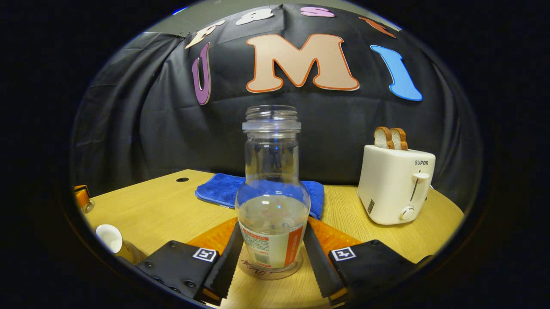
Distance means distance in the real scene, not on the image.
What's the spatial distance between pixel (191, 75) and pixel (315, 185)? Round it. Straight line: 0.80 metres.
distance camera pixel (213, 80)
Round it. Approximately 0.44 metres.
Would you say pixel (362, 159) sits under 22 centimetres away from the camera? Nope.
